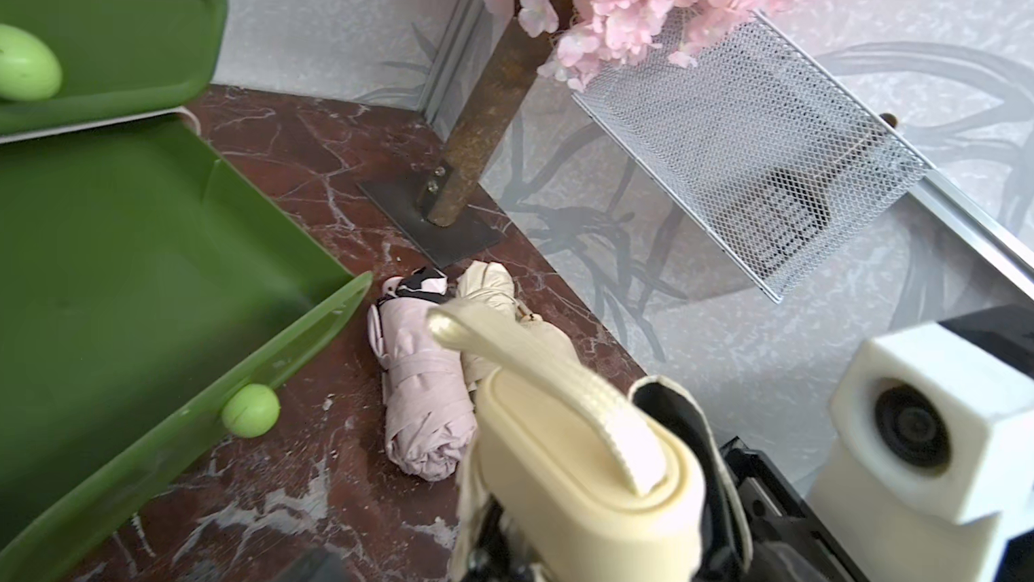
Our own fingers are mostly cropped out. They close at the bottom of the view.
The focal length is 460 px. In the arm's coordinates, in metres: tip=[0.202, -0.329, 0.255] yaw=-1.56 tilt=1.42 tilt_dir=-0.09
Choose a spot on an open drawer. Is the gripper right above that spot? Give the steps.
Open drawer: pixel (71, 302)
Spot straight below the gripper: (545, 569)
Gap right in the picture ~ -0.182 m
Gap up in the picture ~ 0.144 m
Picture right, in the arm's axes = (cos(yaw), sin(yaw)) = (cos(-1.56), sin(-1.56)) = (0.011, -1.000)
Picture up, in the arm's axes = (-sin(yaw), cos(yaw)) = (1.000, 0.011)
Move = gap right * picture right + gap up * picture up = -0.182 * (0.011, -1.000) + 0.144 * (1.000, 0.011) = (0.142, 0.184) m
Target = tip + move = (0.202, -0.329) + (0.142, 0.184) = (0.344, -0.145) m
Distance to move = sqrt(0.142**2 + 0.184**2) = 0.232 m
Lined up (within 0.02 m)? 0.232 >= 0.02, so no
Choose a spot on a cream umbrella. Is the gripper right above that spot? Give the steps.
Cream umbrella: pixel (583, 471)
Spot straight below the gripper: (545, 569)
Gap right in the picture ~ -0.011 m (measured parallel to the ground, though from here the point appears right of the landing spot)
Gap up in the picture ~ 0.001 m
Picture right, in the arm's axes = (cos(yaw), sin(yaw)) = (cos(-1.56), sin(-1.56)) = (0.011, -1.000)
Picture up, in the arm's axes = (-sin(yaw), cos(yaw)) = (1.000, 0.011)
Move = gap right * picture right + gap up * picture up = -0.011 * (0.011, -1.000) + 0.001 * (1.000, 0.011) = (0.001, 0.011) m
Target = tip + move = (0.202, -0.329) + (0.001, 0.011) = (0.203, -0.318) m
Distance to move = sqrt(0.001**2 + 0.011**2) = 0.011 m
Lined up (within 0.02 m)? 0.011 < 0.02, so yes
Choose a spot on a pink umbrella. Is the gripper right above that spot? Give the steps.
Pink umbrella: pixel (422, 394)
Spot straight below the gripper: (545, 569)
Gap right in the picture ~ 0.008 m (measured parallel to the ground, though from here the point appears left of the landing spot)
Gap up in the picture ~ 0.199 m
Picture right, in the arm's axes = (cos(yaw), sin(yaw)) = (cos(-1.56), sin(-1.56)) = (0.011, -1.000)
Picture up, in the arm's axes = (-sin(yaw), cos(yaw)) = (1.000, 0.011)
Move = gap right * picture right + gap up * picture up = 0.008 * (0.011, -1.000) + 0.199 * (1.000, 0.011) = (0.199, -0.006) m
Target = tip + move = (0.202, -0.329) + (0.199, -0.006) = (0.401, -0.335) m
Distance to move = sqrt(0.199**2 + (-0.006)**2) = 0.199 m
Lined up (within 0.02 m)? 0.199 >= 0.02, so no
